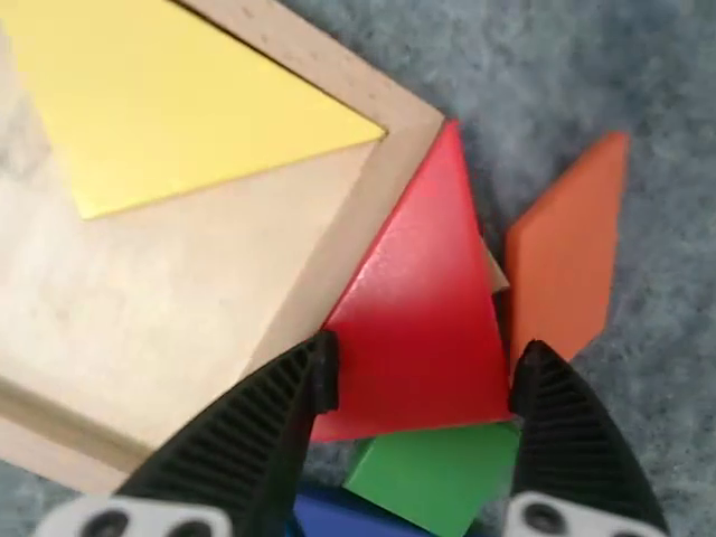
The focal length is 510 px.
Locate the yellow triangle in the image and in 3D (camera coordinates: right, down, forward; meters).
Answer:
(169, 101), at (-0.039, -0.034, 0.109)

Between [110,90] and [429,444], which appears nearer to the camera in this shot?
[110,90]

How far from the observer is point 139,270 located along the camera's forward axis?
0.397 feet

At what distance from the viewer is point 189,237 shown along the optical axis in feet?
0.394

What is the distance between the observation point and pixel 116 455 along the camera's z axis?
12.6 cm

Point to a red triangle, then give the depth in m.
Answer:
(431, 314), 0.118 m

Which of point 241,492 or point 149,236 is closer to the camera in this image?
point 241,492

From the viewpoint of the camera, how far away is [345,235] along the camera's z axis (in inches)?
4.75

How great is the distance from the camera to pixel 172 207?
0.118 m

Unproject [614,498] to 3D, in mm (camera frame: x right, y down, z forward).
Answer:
(39, 35, 76)

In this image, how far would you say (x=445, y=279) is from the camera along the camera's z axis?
0.381 feet

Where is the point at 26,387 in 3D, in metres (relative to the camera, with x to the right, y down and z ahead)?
(-0.080, 0.031, 0.125)

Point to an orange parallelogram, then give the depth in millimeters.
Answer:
(571, 252), 121 millimeters

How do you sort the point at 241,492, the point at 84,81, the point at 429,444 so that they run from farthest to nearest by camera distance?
the point at 429,444 > the point at 84,81 > the point at 241,492

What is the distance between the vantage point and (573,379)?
10.1 cm

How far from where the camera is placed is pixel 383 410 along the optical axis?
124 mm

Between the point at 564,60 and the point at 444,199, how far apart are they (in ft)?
0.152

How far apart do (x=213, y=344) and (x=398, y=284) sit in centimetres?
4.8

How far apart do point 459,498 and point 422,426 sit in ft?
0.090

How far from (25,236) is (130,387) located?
0.043 m
